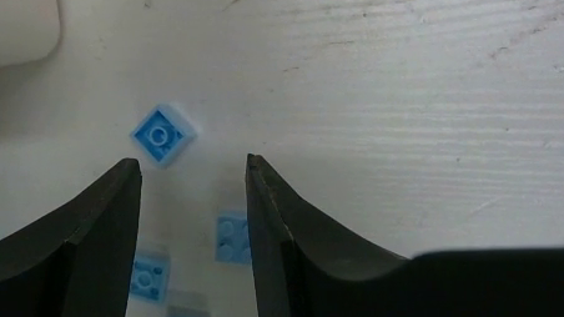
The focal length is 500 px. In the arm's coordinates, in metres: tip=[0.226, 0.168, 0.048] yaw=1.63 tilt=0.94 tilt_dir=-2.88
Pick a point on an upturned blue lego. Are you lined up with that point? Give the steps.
Upturned blue lego: at (164, 135)
Going straight down, the gripper lands at: (216, 161)
Gap right in the image ≈ -0.016 m
Gap up in the image ≈ 0.010 m
Image right, in the arm's axes = (cos(yaw), sin(yaw)) = (cos(1.63), sin(1.63)) = (-0.059, 0.998)
Image up, in the arm's axes = (-sin(yaw), cos(yaw)) = (-0.998, -0.059)
Move = gap right × image right + gap up × image up = -0.016 × (-0.059, 0.998) + 0.010 × (-0.998, -0.059) = (-0.009, -0.017) m
New position = tip + move = (0.226, 0.168) + (-0.009, -0.017) = (0.217, 0.151) m
Distance to move = √((-0.009)² + (-0.017)²) = 0.019 m
Lined up (within 0.02 m)? 0.019 < 0.02, so yes
